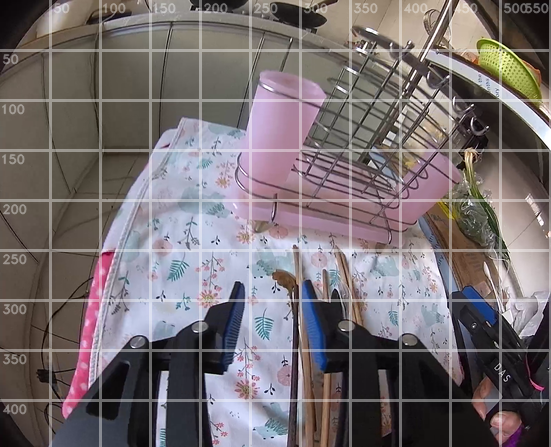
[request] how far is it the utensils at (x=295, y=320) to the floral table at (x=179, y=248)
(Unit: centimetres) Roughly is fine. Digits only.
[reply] 14
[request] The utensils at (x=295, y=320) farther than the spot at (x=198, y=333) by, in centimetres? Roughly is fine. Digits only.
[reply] 13
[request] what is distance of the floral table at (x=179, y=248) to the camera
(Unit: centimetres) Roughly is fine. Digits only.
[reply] 21
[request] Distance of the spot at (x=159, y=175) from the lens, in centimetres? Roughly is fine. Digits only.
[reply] 24
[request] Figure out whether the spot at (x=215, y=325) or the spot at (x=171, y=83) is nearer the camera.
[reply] spot at (x=215, y=325)
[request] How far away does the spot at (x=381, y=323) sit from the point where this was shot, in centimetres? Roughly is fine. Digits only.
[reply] 22
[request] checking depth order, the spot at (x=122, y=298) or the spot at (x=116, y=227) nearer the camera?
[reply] spot at (x=122, y=298)
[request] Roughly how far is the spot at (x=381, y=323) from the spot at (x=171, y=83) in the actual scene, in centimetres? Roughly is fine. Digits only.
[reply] 106
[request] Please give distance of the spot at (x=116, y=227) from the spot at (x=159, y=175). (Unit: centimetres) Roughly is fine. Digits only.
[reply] 9
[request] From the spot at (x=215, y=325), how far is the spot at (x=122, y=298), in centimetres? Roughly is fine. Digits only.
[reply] 14
